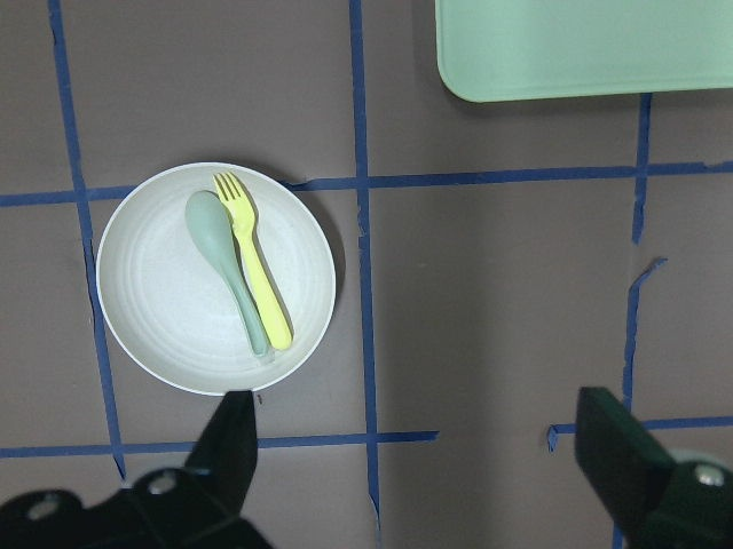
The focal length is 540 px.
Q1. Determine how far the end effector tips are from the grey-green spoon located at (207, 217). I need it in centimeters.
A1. 32.7 centimeters

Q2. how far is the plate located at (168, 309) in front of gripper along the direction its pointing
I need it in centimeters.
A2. 29.8 centimeters

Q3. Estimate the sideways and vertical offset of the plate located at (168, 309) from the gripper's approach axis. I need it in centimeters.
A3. 19.9 centimeters to the left; 5.7 centimeters down

